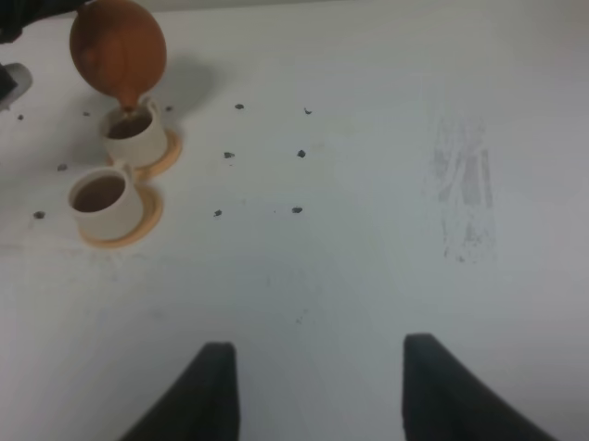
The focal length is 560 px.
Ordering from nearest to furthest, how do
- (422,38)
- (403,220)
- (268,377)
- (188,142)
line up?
1. (268,377)
2. (403,220)
3. (188,142)
4. (422,38)

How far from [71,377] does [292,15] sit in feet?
1.605

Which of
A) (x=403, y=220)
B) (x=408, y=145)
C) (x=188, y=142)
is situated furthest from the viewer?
(x=188, y=142)

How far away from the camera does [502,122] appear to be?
51.4cm

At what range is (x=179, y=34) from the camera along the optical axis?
698 millimetres

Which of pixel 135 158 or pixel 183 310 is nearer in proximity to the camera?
pixel 183 310

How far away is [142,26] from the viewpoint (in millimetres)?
472

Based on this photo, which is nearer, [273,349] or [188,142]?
[273,349]

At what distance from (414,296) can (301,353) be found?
0.301 ft

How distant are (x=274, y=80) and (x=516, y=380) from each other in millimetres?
392

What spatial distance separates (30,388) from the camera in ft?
1.326

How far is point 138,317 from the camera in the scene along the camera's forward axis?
43.2 cm

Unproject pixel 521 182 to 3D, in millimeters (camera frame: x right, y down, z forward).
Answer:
(187, -32, 464)

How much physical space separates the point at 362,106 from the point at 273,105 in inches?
3.64

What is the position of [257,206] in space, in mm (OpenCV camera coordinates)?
(-33, -13, 490)

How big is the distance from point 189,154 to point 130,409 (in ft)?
0.837

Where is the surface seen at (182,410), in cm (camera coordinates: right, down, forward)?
(-1.8, 3.0, 8.8)

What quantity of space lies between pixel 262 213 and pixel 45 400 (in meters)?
0.217

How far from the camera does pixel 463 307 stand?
39.7 centimetres

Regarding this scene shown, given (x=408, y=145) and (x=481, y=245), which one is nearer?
(x=481, y=245)

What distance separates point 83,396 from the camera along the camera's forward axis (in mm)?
394

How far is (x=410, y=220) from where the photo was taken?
45.6 cm

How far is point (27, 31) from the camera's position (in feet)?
2.498
